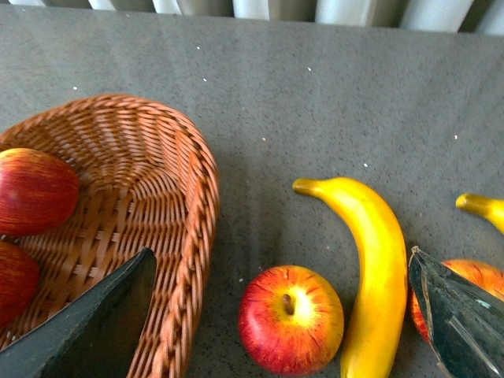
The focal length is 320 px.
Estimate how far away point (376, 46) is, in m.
0.446
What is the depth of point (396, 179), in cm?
32.6
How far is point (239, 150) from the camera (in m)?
0.354
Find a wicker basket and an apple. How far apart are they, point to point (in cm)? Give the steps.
Wicker basket: pixel (142, 161), depth ≈ 33.6 cm
Apple: pixel (291, 320), depth ≈ 20.4 cm
Gap in the image plane ≈ 18.4 cm
Depth gap = 33.6 − 20.4 = 13.2 cm
Straight-line distance = √(gap in the image plane² + depth gap²) = √(18.4² + 13.2²) = 22.6 cm
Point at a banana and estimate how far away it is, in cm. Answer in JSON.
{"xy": [375, 326], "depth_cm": 22.2}
